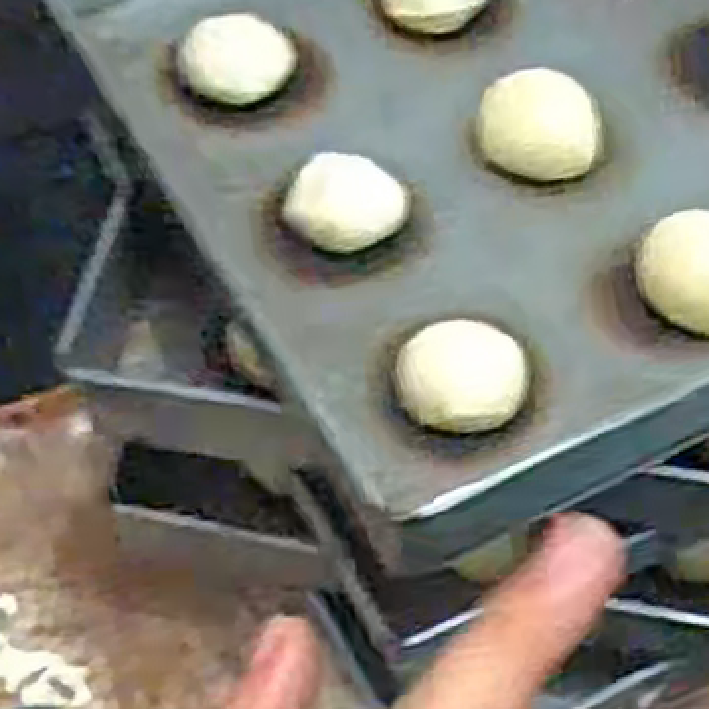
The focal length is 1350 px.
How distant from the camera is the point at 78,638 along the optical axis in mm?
840

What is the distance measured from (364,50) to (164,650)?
0.38 metres

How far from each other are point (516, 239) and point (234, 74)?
0.569ft

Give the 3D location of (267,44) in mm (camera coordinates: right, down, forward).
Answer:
(-43, -162, 766)

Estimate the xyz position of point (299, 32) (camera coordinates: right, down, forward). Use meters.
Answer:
(-0.027, -0.174, 0.788)

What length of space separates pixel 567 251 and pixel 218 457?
22.1 cm

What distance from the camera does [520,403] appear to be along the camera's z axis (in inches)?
24.47

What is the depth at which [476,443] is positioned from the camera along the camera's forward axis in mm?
633

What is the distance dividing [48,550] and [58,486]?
48 millimetres

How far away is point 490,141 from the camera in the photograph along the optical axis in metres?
0.72

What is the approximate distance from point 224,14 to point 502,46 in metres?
0.15

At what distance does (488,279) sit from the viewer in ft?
2.29

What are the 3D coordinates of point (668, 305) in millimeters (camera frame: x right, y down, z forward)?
(150, -24, 645)

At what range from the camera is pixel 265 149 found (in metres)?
0.75

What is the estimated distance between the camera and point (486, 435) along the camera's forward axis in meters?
0.63

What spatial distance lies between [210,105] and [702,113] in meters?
0.26

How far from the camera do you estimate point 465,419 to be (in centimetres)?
62.4

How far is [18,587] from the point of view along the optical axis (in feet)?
2.85
